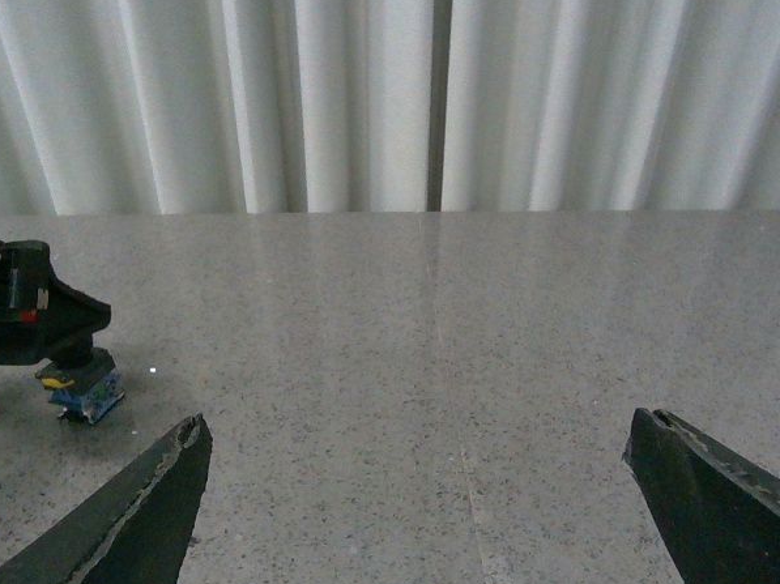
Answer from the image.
What's the approach distance from the fingertips to the button @ (81,391) (mm)? A rough figure will do. Tell me briefly.
The gripper's remaining advance to be level with the button @ (81,391) is 175 millimetres.
What lateral offset separates the button @ (81,391) from the gripper's fingertips (mm)? A rough figure will do. Tell me briefly.
To line the gripper up with the button @ (81,391), it needs to move 182 millimetres left.
